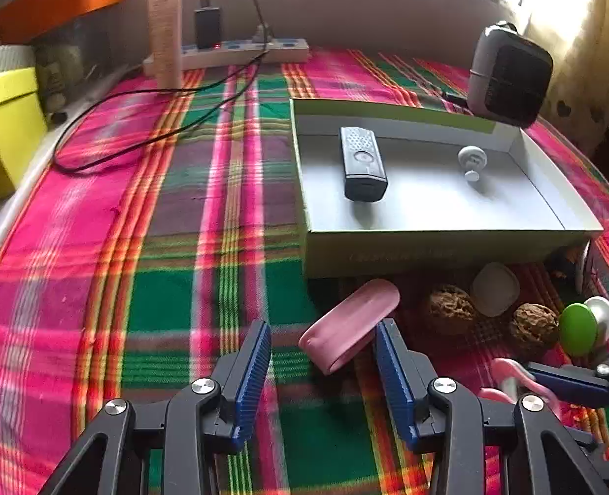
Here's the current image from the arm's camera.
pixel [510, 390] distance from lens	4.2 in
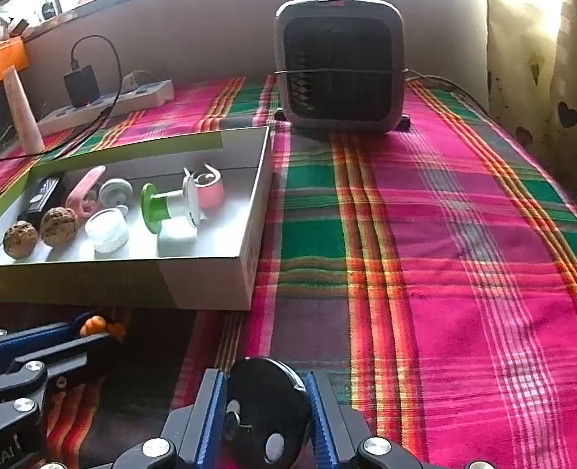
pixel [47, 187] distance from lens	10.0 in
